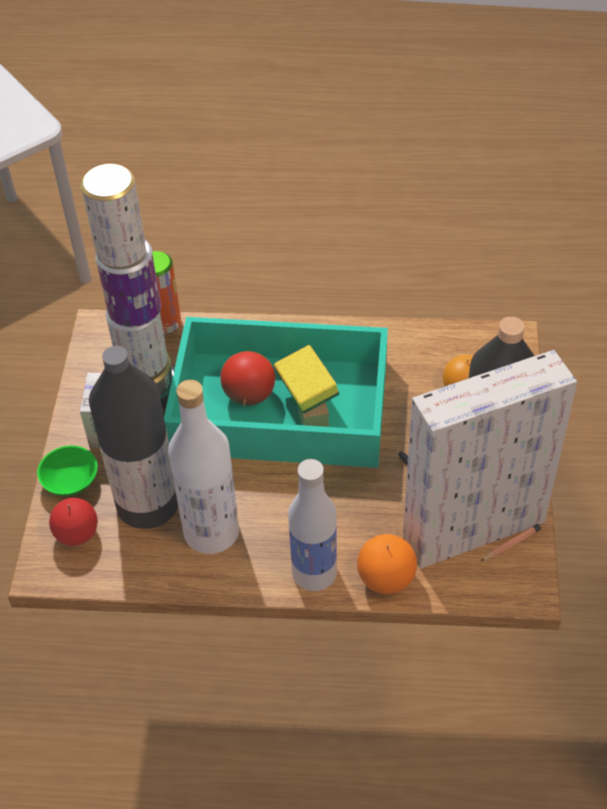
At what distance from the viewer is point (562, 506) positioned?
8.346 feet

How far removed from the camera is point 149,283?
1.614 metres

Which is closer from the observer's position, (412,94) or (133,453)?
(133,453)

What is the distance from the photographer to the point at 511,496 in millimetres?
1569

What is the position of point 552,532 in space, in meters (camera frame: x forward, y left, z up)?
(1.649, -0.337, -0.174)

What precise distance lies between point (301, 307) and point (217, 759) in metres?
1.134

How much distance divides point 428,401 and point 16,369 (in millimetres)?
1626

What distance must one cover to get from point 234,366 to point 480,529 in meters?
0.423

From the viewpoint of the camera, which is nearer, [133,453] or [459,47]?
[133,453]

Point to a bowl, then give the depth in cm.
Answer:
(67,470), 173.1 cm

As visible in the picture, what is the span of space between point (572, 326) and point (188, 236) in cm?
97.9

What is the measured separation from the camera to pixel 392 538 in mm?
1571

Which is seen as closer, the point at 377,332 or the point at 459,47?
the point at 377,332

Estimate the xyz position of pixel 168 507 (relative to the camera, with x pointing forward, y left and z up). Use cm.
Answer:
(165.9, 18.3, -14.0)

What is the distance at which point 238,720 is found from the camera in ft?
7.427

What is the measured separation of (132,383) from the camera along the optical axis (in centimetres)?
147.6

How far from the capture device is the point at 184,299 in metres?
2.947

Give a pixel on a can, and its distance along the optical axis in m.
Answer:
[114, 215], 1.504 m

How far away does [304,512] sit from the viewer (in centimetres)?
148.0
